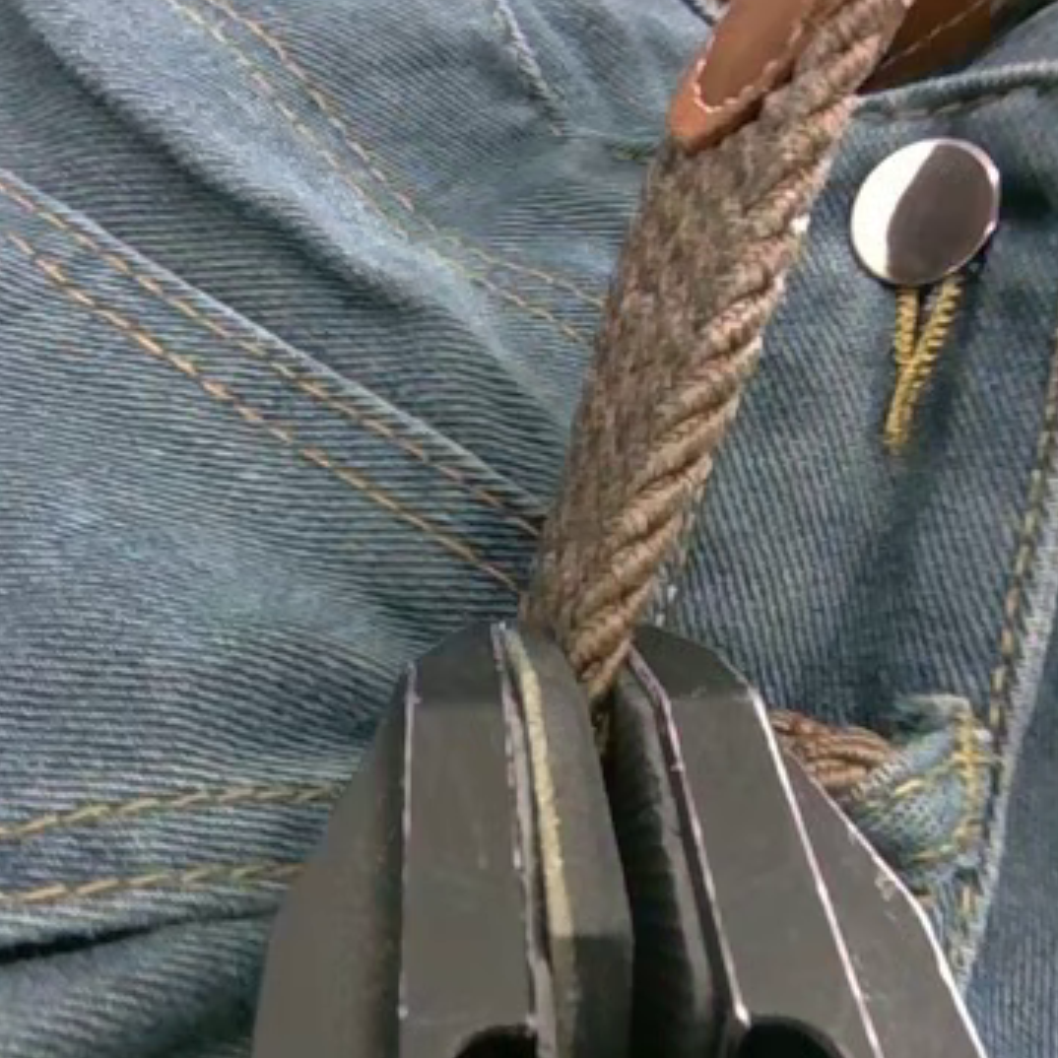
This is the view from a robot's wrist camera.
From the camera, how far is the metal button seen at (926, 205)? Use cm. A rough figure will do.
The metal button seen at (926, 205) sits about 12 cm away.
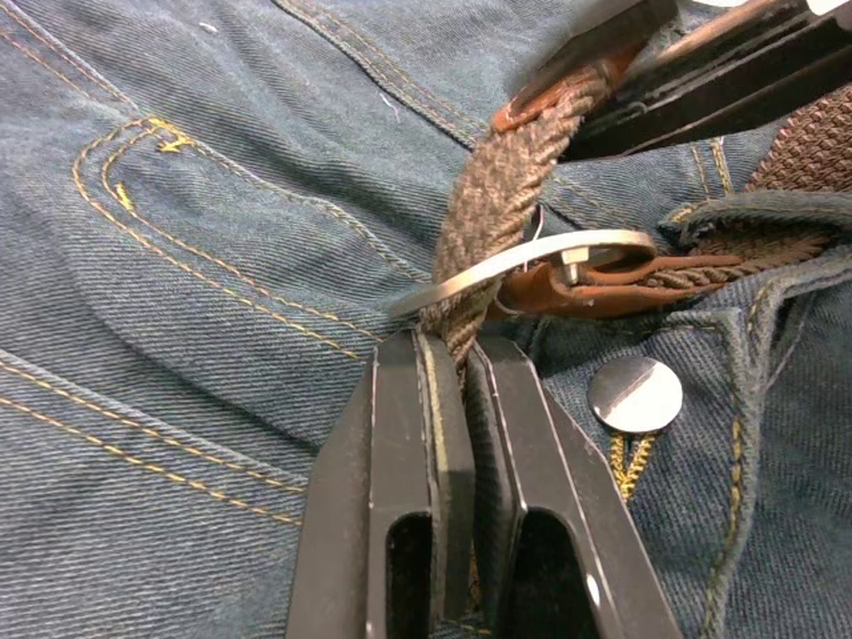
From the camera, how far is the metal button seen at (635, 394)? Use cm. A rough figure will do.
The metal button seen at (635, 394) sits about 9 cm away.
